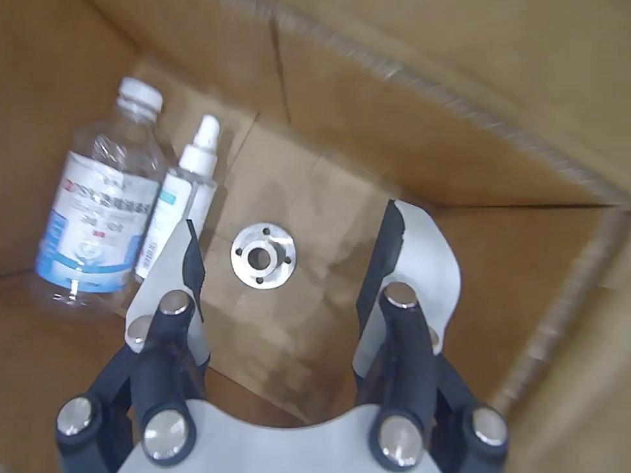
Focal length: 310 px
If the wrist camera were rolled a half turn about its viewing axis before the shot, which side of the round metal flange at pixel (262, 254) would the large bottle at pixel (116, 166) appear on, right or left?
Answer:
Right.
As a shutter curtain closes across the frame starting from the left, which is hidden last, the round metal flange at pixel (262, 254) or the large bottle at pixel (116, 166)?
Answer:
The round metal flange.
